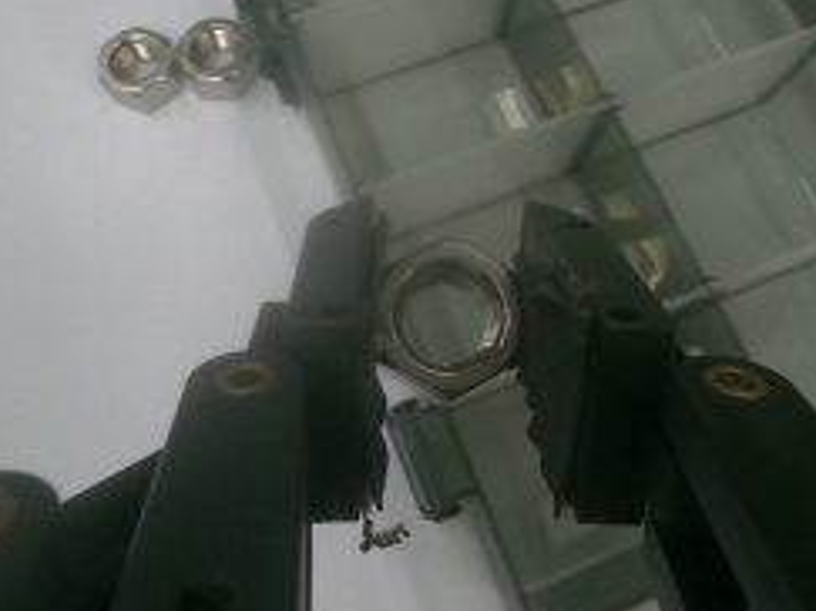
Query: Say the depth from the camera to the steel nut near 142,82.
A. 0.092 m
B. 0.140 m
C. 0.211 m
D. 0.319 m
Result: C.
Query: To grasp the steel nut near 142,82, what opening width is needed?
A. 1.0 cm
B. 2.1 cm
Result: B.
